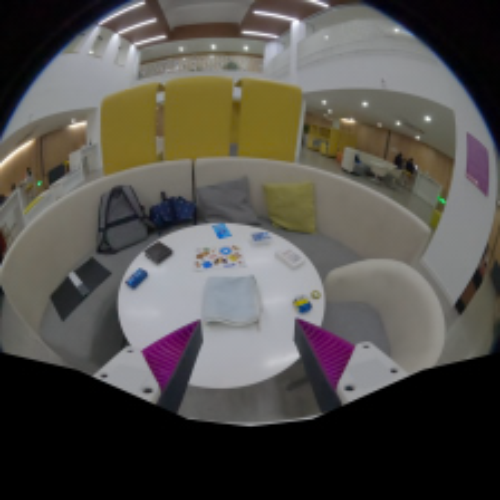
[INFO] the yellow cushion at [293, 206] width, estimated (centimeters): 36
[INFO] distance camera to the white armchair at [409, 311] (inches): 27
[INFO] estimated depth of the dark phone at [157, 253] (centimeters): 79
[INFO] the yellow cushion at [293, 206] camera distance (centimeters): 147
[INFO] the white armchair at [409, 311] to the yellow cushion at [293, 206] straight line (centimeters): 112
